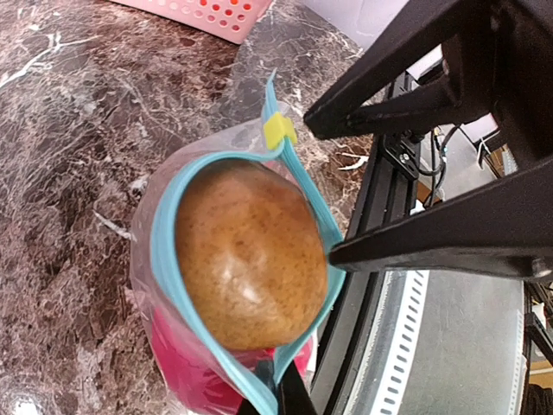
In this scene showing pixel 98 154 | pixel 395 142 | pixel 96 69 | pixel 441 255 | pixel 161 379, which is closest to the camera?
pixel 441 255

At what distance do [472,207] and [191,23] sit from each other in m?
0.330

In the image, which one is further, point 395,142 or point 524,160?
point 395,142

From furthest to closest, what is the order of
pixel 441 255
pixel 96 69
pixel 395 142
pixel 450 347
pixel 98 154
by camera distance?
pixel 395 142
pixel 450 347
pixel 96 69
pixel 98 154
pixel 441 255

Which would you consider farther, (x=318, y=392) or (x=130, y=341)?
(x=318, y=392)

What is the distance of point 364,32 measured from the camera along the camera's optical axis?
50.5cm

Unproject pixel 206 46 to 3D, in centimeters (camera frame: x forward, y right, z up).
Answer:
(28.2, -6.8, 17.4)

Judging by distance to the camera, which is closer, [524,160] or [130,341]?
[524,160]

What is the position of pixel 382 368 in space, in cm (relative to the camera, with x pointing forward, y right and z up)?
(22.7, 10.2, -14.4)

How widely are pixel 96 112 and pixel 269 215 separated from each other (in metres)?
0.206

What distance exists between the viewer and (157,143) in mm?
215

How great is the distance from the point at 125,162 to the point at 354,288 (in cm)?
21.4

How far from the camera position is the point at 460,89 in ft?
0.295

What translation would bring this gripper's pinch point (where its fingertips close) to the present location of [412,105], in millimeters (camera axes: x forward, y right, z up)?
(8, 53, 94)

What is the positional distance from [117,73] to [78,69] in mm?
38

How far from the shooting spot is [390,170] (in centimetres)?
34.2

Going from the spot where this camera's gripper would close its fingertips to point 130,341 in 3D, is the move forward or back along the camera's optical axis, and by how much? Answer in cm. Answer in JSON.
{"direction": "forward", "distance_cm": 6.3}

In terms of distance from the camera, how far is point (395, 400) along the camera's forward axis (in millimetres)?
220

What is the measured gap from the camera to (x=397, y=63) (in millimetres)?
76

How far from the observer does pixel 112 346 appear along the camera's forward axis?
0.491 ft

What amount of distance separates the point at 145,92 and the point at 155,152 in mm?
63

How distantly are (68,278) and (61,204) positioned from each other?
50 mm

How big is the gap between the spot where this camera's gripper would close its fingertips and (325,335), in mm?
142

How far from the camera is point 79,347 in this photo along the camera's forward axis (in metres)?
0.139

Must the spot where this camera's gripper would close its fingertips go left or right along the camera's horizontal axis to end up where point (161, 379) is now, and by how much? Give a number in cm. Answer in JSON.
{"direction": "left", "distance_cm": 6.9}

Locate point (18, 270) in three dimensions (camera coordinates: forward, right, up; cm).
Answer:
(13.6, -15.6, -3.8)

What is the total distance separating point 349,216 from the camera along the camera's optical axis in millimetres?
278
